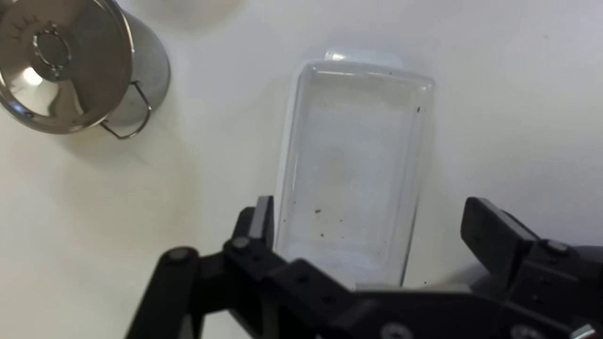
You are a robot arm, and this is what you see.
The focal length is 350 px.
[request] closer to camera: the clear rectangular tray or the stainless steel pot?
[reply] stainless steel pot
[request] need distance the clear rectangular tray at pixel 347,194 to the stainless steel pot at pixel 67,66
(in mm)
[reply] 207
